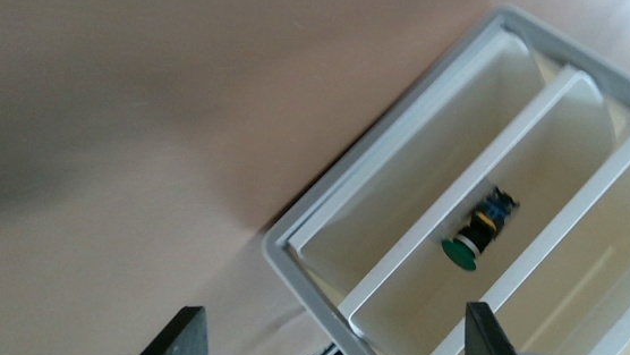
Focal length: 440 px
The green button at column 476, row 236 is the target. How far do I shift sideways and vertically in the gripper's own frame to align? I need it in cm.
11 to the right, then 4 down
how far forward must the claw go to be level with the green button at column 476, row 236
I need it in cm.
23
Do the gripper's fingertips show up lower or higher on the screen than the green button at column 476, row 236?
lower
